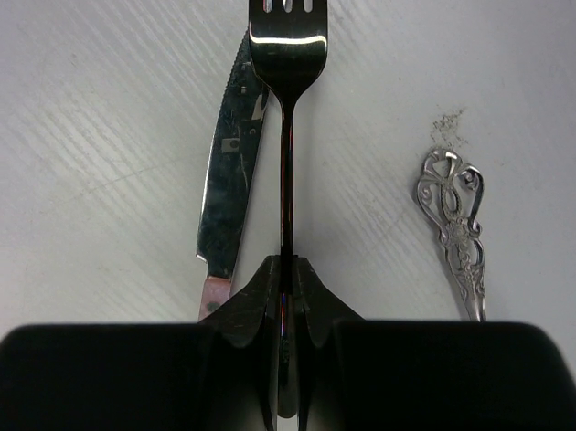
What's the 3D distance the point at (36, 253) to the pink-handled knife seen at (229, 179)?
92 mm
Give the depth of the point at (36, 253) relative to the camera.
153 mm
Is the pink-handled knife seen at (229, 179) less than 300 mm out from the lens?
yes
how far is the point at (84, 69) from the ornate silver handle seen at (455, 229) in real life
156 mm
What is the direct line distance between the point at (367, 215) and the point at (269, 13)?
82 mm
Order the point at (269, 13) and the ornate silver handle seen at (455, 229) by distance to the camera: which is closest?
the point at (269, 13)
